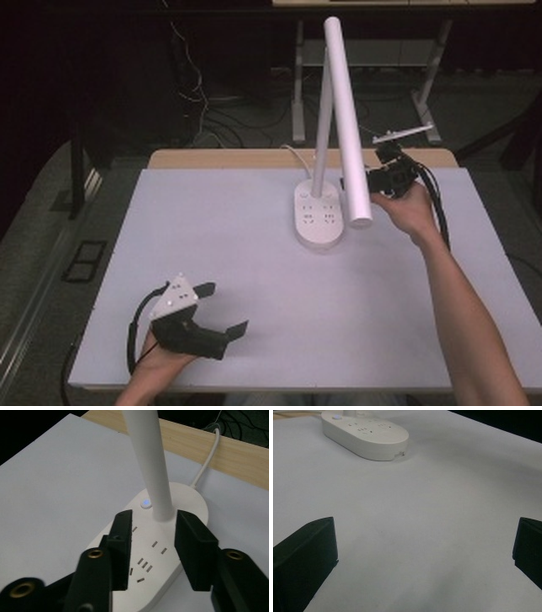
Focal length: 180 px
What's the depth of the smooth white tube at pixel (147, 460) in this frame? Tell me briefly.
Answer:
Roughly 0.14 m.
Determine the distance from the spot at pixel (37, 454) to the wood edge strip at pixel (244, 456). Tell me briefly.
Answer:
About 0.43 m apart.
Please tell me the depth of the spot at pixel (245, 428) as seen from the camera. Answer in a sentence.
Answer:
That's 1.22 m.
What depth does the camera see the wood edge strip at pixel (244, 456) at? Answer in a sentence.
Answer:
It's 0.30 m away.
